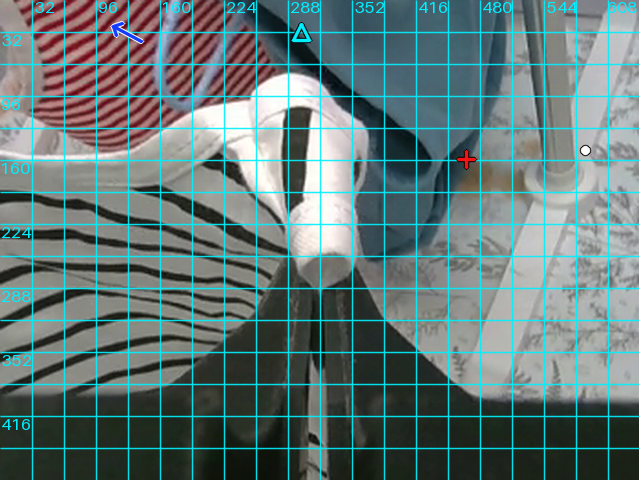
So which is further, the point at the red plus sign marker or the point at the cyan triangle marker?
point at the red plus sign marker
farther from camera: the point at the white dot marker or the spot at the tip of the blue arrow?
point at the white dot marker
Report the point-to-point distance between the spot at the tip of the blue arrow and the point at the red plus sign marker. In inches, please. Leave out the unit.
12.4
